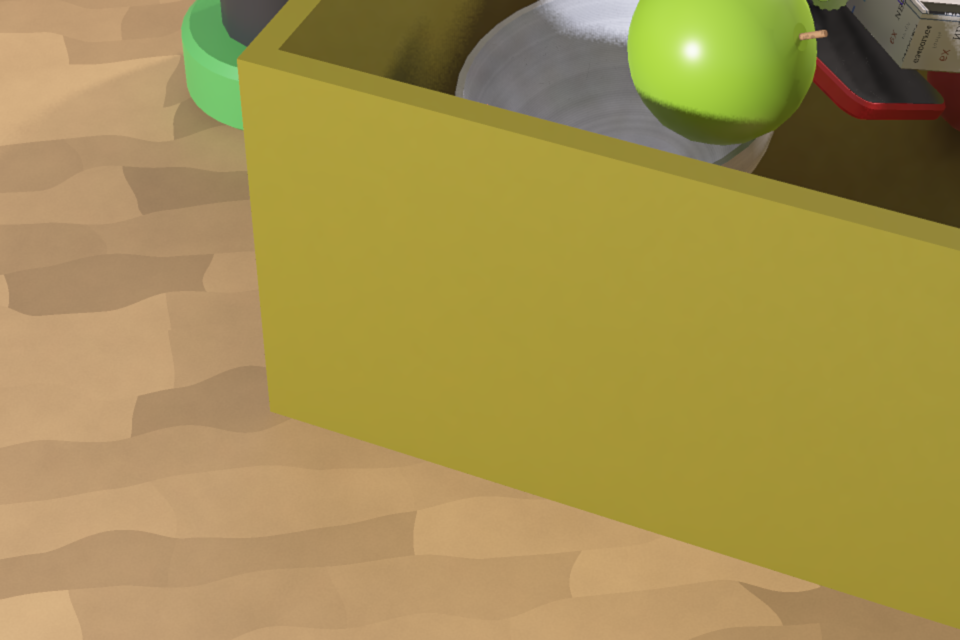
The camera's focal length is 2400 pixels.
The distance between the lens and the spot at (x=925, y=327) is 77.8 cm.
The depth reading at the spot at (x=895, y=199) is 103.6 cm.
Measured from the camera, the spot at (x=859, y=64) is 94.4 cm away.
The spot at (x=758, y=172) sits 105.1 cm from the camera.
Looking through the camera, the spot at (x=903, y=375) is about 79.5 cm away.
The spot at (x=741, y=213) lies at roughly 78.0 cm from the camera.
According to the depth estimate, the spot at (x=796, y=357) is 81.0 cm from the camera.
